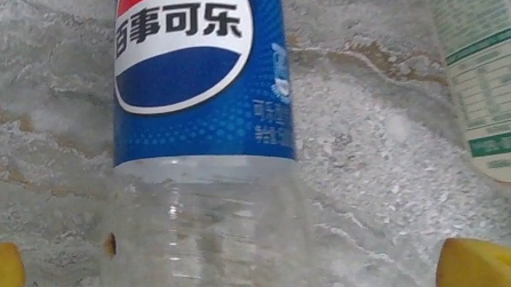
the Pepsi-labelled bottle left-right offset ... 0.6 cm left.
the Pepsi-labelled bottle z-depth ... 16.2 cm.
